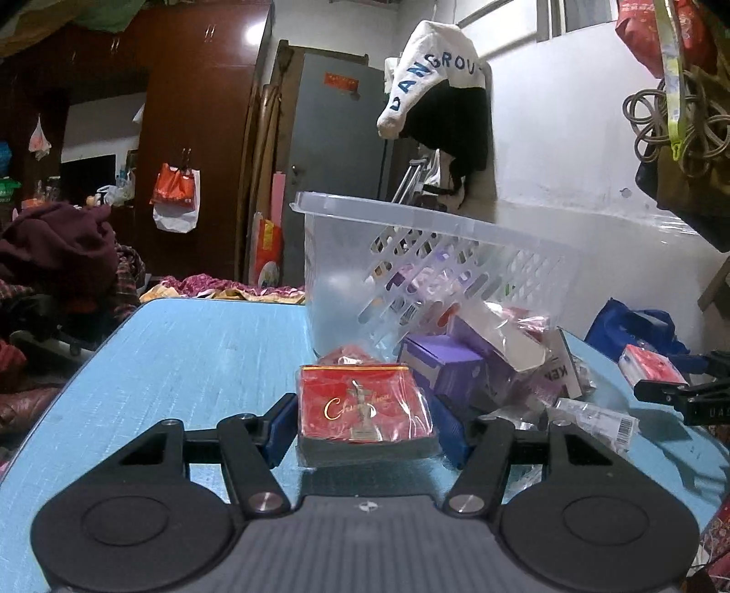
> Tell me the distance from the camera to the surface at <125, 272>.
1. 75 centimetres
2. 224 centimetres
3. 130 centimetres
1
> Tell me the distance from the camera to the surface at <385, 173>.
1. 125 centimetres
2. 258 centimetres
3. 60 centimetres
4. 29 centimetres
2
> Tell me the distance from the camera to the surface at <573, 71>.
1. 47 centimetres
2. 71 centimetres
2
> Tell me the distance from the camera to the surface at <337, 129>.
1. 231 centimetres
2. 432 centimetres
1
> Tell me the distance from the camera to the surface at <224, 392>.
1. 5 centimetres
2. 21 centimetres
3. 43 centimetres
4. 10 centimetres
2
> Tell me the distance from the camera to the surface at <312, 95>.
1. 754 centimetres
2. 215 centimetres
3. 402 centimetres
2
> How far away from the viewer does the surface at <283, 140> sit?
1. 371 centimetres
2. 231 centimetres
2
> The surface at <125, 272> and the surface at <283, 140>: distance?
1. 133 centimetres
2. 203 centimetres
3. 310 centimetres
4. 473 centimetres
2
